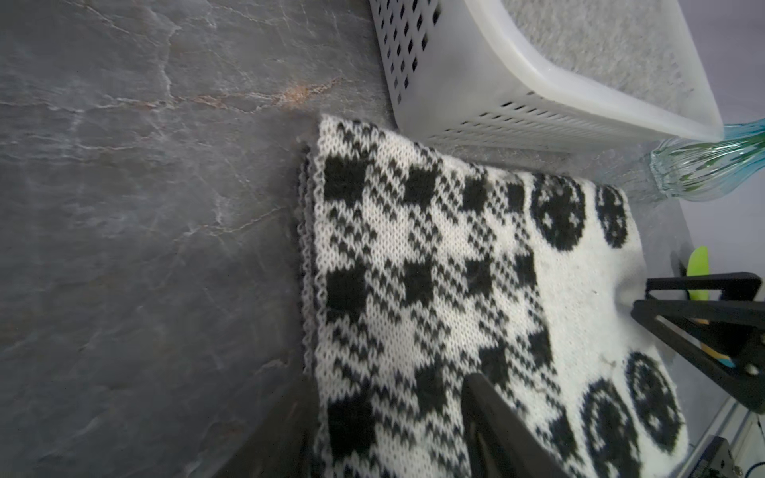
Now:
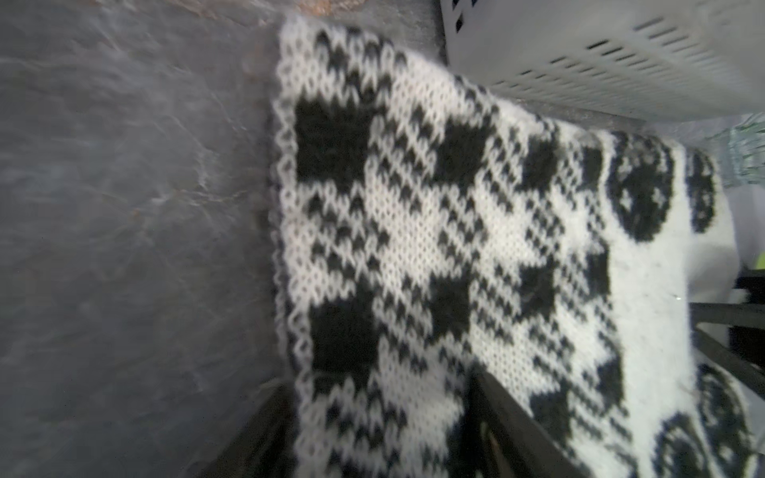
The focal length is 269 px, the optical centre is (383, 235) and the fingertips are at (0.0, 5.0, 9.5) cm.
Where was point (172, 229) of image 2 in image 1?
[198, 253]
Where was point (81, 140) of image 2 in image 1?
[139, 195]
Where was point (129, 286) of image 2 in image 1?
[168, 294]
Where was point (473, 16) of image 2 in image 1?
[406, 95]
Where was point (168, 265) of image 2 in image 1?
[195, 279]
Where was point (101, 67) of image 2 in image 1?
[152, 147]
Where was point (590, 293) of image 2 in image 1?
[519, 282]
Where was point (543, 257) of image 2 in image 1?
[481, 254]
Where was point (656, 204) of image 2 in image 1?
[572, 224]
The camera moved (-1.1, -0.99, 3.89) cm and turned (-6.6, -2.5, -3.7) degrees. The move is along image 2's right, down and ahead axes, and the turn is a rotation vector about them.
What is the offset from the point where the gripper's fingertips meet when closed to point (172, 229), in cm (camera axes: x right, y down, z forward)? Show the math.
Match in image 1: (198, 253)
Lens distortion: small
With the camera's turn undone = (198, 253) rotated by (6.6, 2.5, 3.7) degrees = (215, 211)
Disparity in x = 215 - 172 = 43 px
Pixels from centre = 215 - 383 = -168 px
Depth = (focal length · move right - pixels from centre · move ahead) / disparity = (269 · (-1.1) - (-168) · 3.89) / 43 = (-295.9 - (-653.52)) / 43 = 357.62 / 43 = 8.3 cm
Right of the camera = (x - centre x) · depth / focal length = (172 - 383) · 8.3 / 269 = -6.5 cm
Down from the camera = (y - centre y) · depth / focal length = (229 - 235) · 8.3 / 269 = -0.2 cm
From the fingertips = (right, down, depth) - fingertips = (-6.5, -0.2, 8.3) - (0.0, 5.0, 9.5) = (-6.5, -5.2, -1.2) cm
Would closing now pinch that exact spot? no
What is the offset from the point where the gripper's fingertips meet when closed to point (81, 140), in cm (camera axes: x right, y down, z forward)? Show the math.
Match in image 1: (139, 195)
Lens distortion: small
With the camera's turn undone = (139, 195) rotated by (6.6, 2.5, 3.7) degrees = (157, 149)
Disparity in x = 157 - 81 = 76 px
Pixels from centre = 157 - 383 = -226 px
Depth = (focal length · move right - pixels from centre · move ahead) / disparity = (269 · (-1.1) - (-226) · 3.89) / 76 = (-295.9 - (-879.14)) / 76 = 583.24 / 76 = 7.7 cm
Right of the camera ≈ -8.7 cm
Down from the camera ≈ -2.5 cm
From the fingertips = (right, down, depth) - fingertips = (-8.7, -2.5, 7.7) - (0.0, 5.0, 9.5) = (-8.7, -7.5, -1.8) cm
Would closing now pinch that exact spot? no
